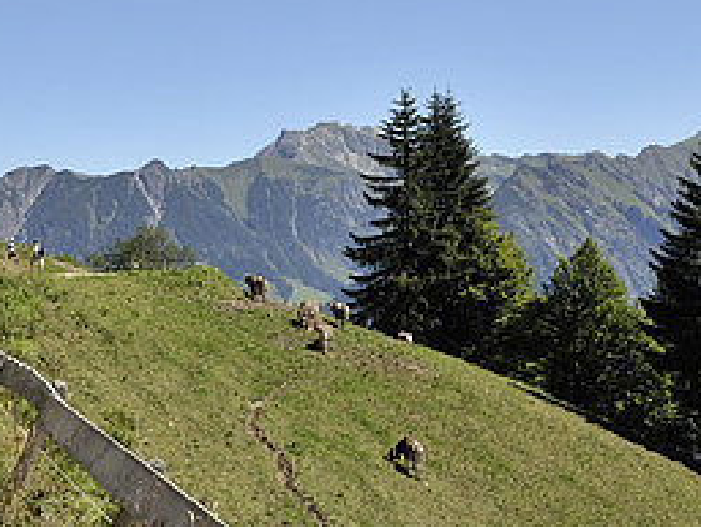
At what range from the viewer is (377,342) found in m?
39.7

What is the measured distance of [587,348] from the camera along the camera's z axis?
6559 centimetres

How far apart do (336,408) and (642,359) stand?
3601 cm

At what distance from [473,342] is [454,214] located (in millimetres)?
8501

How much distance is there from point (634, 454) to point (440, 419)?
9557 millimetres

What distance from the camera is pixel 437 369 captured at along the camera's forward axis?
126 feet

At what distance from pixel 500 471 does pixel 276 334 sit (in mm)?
10350

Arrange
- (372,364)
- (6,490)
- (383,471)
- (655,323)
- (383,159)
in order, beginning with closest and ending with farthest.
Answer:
(6,490), (383,471), (372,364), (655,323), (383,159)

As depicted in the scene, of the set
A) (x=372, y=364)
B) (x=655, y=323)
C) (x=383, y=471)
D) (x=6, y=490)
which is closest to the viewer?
(x=6, y=490)

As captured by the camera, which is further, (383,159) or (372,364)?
(383,159)

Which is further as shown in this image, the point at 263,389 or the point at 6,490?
the point at 263,389

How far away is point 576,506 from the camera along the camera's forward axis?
100 ft

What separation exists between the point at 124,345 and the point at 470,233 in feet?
120

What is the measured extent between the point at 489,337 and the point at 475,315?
10.3 feet

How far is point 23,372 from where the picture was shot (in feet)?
33.6

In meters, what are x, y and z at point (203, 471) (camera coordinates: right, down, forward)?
(-3.58, 5.06, 21.40)

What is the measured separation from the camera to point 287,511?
21.4 metres

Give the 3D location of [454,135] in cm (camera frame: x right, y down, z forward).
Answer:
(690, -886, 6554)

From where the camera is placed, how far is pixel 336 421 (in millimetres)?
30092

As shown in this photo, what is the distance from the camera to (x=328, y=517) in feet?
73.0

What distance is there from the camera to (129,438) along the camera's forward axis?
19.1m

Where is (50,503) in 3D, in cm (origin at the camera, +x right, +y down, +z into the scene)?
(-327, 264, 934)

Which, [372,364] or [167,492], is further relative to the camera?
[372,364]
